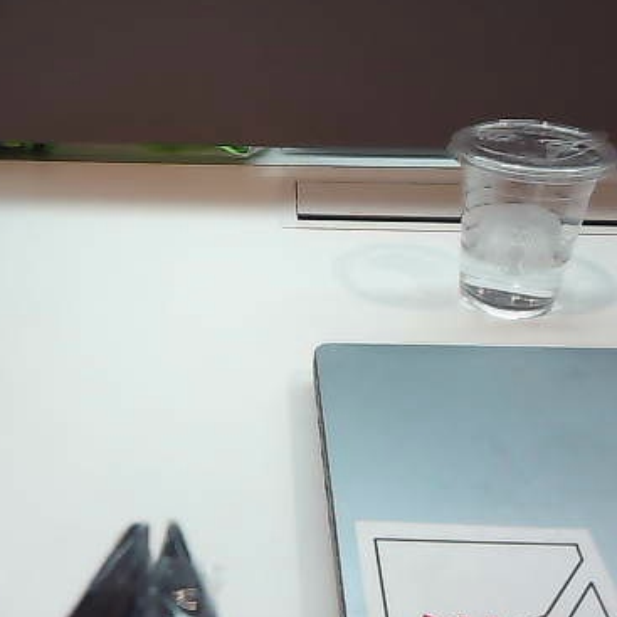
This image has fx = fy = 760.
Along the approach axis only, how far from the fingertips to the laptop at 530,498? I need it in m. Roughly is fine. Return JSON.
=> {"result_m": 0.16}
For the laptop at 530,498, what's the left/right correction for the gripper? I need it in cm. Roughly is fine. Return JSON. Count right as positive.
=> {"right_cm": 13}
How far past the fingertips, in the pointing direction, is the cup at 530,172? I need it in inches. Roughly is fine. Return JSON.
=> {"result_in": 13}
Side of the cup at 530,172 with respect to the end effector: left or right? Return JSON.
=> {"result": "right"}
